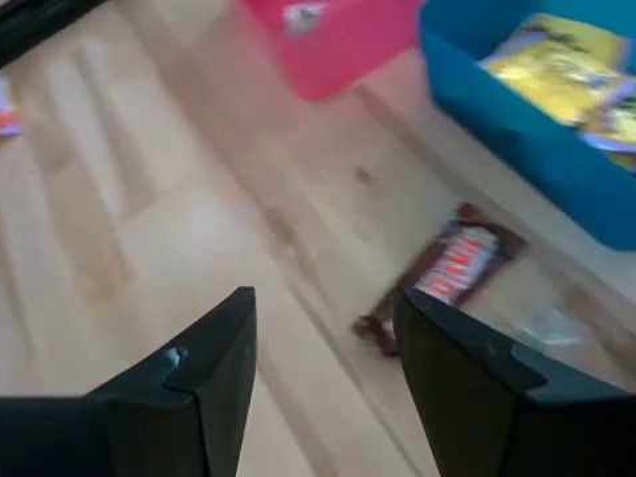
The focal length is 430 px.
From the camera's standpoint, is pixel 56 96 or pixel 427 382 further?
pixel 56 96

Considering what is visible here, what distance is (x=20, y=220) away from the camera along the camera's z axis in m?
0.346

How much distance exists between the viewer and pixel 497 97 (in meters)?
0.234

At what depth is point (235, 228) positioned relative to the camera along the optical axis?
0.299 meters

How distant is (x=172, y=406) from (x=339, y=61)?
297 millimetres

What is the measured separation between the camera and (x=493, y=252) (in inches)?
9.28

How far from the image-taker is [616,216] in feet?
0.714

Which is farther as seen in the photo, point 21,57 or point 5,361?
point 21,57

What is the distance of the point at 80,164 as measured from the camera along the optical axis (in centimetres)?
35.8

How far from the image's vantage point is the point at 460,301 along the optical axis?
0.232 metres

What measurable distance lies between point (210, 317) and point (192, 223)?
23.5cm

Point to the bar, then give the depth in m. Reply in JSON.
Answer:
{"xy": [444, 270], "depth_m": 0.233}

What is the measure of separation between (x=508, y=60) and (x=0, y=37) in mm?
496

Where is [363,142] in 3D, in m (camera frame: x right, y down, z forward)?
(0.032, -0.068, 0.308)

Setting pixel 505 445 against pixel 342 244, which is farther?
pixel 342 244

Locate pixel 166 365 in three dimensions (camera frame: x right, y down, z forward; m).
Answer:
(-0.023, 0.019, 0.065)

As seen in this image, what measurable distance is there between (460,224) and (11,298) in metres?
0.322

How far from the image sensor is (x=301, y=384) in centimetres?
24.6
